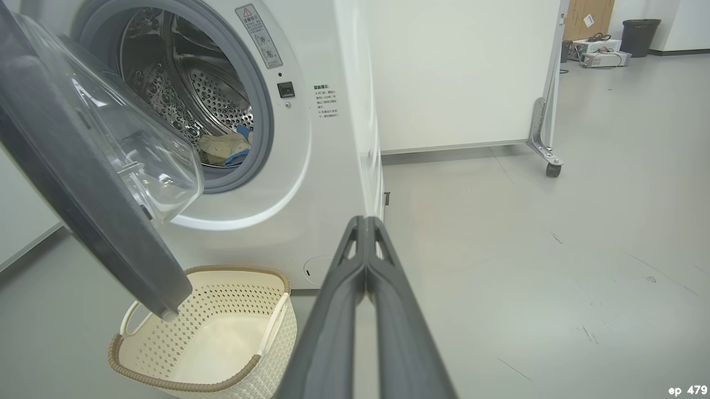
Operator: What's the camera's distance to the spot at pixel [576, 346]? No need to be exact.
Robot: 438 millimeters
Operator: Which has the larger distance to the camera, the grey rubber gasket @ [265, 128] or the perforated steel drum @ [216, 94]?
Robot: the perforated steel drum
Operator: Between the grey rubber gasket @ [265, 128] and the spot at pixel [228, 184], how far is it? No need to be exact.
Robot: 133 millimeters
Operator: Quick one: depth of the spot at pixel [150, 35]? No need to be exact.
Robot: 537 millimeters
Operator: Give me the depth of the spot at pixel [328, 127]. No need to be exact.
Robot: 371 millimeters
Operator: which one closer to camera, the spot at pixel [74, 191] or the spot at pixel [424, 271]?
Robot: the spot at pixel [74, 191]
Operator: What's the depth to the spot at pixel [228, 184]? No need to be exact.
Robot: 463 millimeters
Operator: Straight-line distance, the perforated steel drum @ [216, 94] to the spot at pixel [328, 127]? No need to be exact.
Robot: 450 millimeters
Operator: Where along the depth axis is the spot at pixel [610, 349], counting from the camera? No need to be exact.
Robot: 423 millimeters
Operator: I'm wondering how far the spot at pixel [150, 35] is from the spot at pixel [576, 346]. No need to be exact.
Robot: 972 millimeters
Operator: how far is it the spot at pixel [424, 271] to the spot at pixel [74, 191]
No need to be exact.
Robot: 588 millimeters
